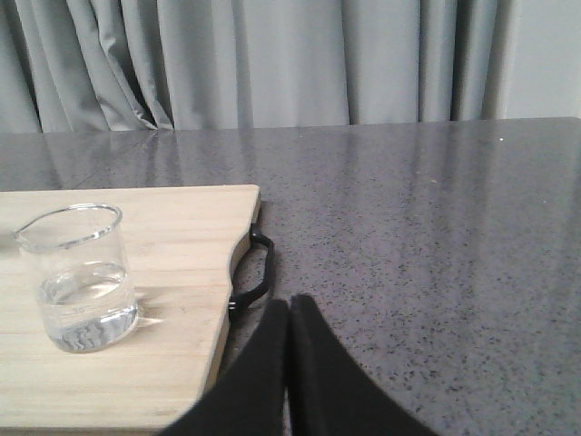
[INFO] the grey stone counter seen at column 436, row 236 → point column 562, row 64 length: 49 centimetres.
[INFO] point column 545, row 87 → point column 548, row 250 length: 46 centimetres.
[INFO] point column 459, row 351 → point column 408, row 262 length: 9 centimetres.
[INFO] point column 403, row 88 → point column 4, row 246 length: 57 centimetres.
